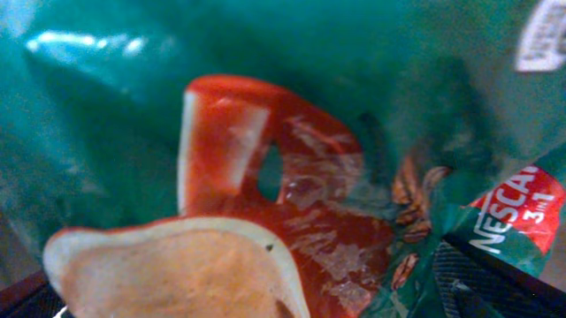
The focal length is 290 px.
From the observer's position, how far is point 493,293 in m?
0.07
